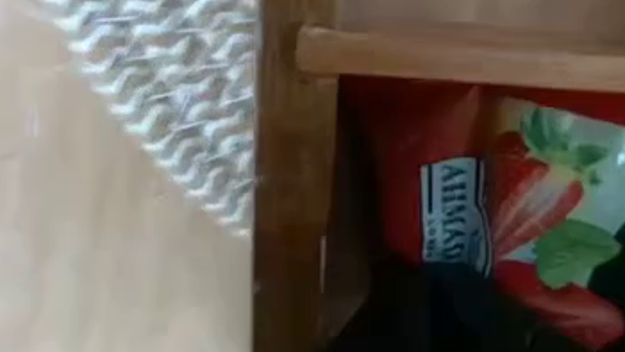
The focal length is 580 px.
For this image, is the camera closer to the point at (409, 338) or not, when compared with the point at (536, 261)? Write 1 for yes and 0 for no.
1
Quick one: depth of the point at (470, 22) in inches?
approximately 4.2 in
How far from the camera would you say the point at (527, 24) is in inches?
approximately 4.2 in
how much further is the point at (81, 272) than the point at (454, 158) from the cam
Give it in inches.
approximately 0.9 in
